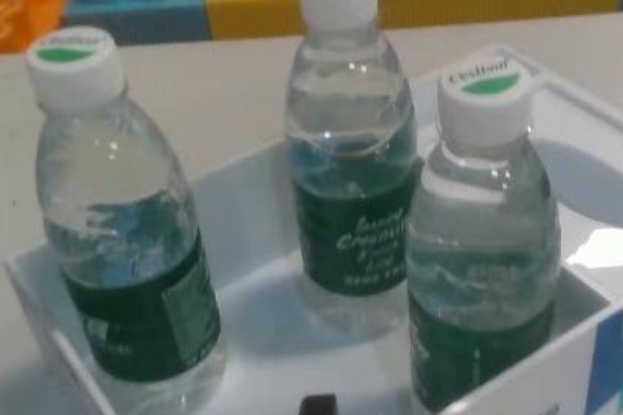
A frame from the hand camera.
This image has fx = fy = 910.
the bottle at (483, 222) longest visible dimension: 13cm
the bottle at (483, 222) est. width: 5cm
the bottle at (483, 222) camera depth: 32cm
